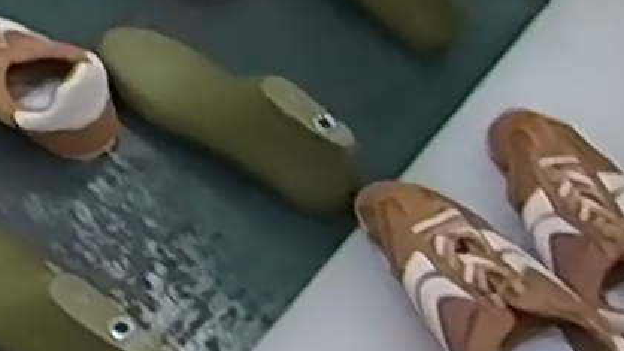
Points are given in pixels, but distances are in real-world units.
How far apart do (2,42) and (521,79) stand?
20.05 inches

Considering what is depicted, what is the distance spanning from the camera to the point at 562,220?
0.855 metres

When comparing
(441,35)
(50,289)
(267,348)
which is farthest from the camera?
(441,35)

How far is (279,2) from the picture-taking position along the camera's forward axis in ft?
3.543

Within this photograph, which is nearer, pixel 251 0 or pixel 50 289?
pixel 50 289

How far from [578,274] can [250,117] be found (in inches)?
11.02

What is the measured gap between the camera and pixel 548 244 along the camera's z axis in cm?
85.7

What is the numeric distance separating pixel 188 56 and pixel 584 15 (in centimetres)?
42.3

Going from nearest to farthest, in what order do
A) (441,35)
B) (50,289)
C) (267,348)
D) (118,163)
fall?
(50,289) < (267,348) < (118,163) < (441,35)

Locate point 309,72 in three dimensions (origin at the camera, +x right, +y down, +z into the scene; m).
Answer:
(-0.003, -0.102, 1.102)

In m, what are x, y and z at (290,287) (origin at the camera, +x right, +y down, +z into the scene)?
(-0.017, 0.088, 0.873)

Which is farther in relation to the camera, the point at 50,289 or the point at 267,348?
the point at 267,348

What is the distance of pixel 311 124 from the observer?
87.1cm

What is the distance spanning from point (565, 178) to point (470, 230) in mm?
105

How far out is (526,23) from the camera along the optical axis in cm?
110.5

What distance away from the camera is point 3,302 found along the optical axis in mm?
733

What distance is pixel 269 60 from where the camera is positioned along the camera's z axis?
3.623 ft

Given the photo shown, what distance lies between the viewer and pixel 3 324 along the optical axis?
74.3 cm

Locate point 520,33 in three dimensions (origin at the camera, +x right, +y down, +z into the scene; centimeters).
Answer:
(20.3, -13.9, 110.0)

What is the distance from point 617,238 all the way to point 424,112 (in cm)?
34.3

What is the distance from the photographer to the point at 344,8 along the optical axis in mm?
1082

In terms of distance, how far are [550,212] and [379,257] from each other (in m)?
0.137
